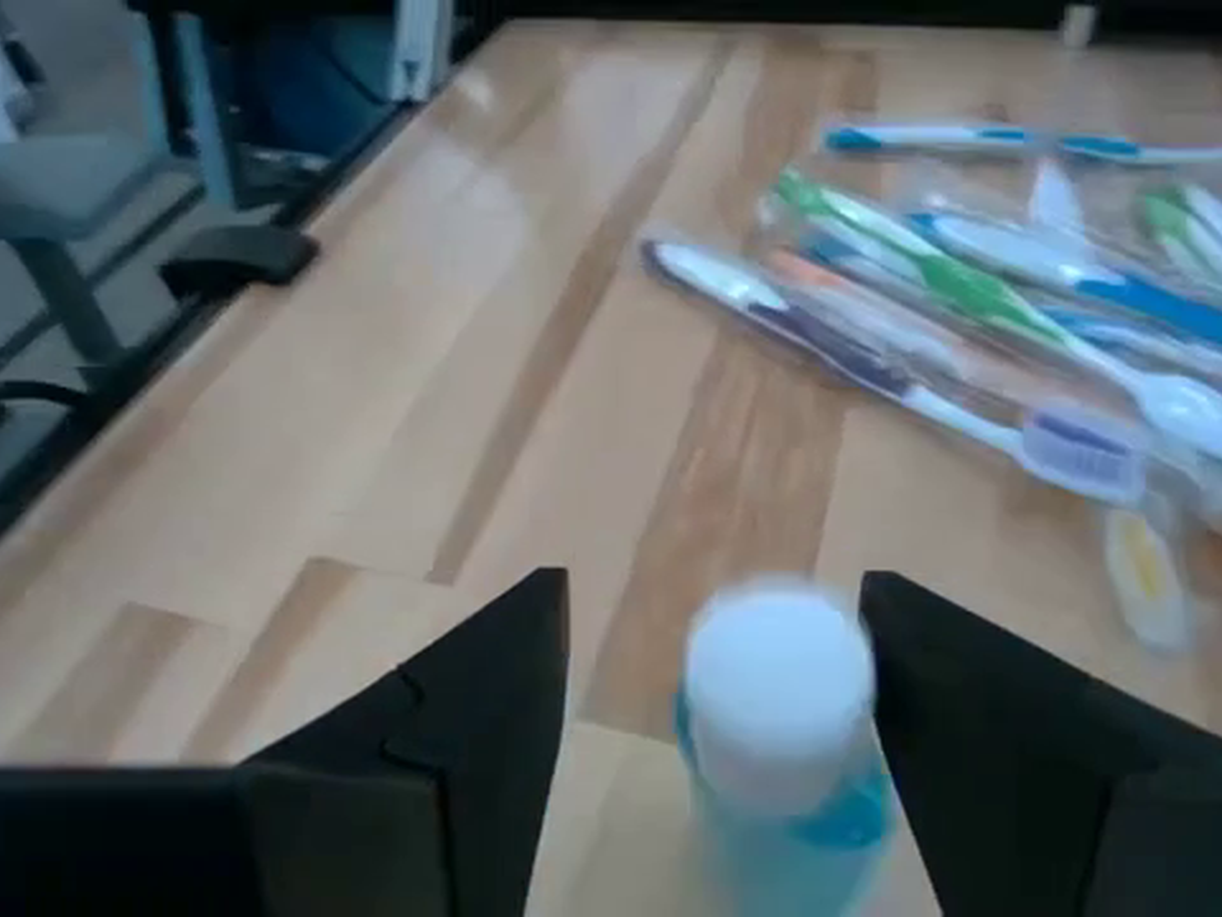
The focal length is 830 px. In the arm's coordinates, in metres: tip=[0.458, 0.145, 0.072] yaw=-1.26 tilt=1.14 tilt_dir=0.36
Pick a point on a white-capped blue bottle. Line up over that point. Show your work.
White-capped blue bottle: at (777, 727)
Where the gripper would land: (728, 835)
Gap right in the picture ≈ 0.005 m
Gap up in the picture ≈ -0.023 m (measured in the arm's xy plane; from this camera angle, the point appears above the landing spot)
Picture right, in the arm's axes = (cos(yaw), sin(yaw)) = (cos(-1.26), sin(-1.26)) = (0.306, -0.952)
Picture up, in the arm's axes = (-sin(yaw), cos(yaw)) = (0.952, 0.306)
Move = gap right · picture right + gap up · picture up = 0.005 · (0.306, -0.952) + (-0.023) · (0.952, 0.306) = (-0.020, -0.012) m
New position = tip + move = (0.458, 0.145) + (-0.020, -0.012) = (0.438, 0.133) m
Distance to move = √((-0.020)² + (-0.012)²) = 0.023 m
Lined up to begin with (within 0.02 m)? 0.023 ≥ 0.02, so no
